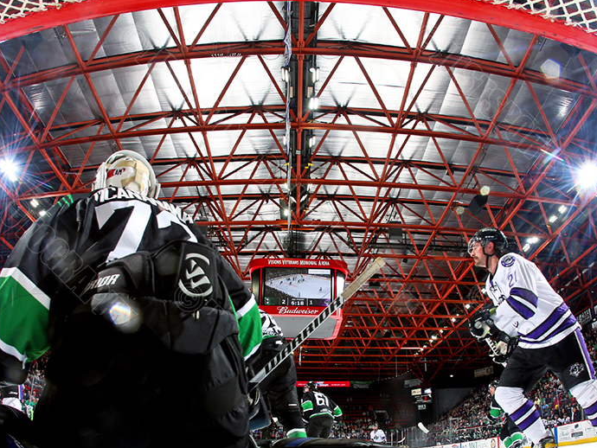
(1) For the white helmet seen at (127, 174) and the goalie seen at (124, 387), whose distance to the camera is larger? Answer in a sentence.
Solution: Of the white helmet seen at (127, 174) and the goalie seen at (124, 387), the camera is farther from the white helmet.
